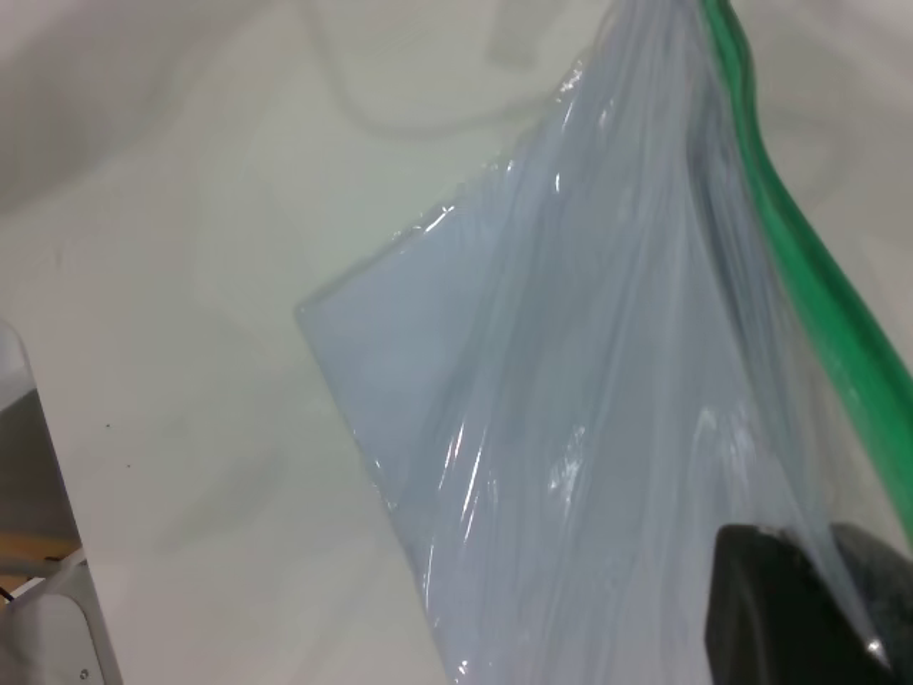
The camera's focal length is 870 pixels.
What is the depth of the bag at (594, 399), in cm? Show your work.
Actual size ≈ 19.9 cm
Opposite edges: (380, 490), (854, 291)
Size in the image = √((854 - 380)² + (490 - 291)²) = 514 px
Distance from the camera = focal length · actual size / size in the image = 870 · 19.9 / 514 = 33.7 cm
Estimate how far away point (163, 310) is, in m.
0.436
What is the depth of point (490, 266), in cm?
37.3
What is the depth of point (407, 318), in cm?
38.3
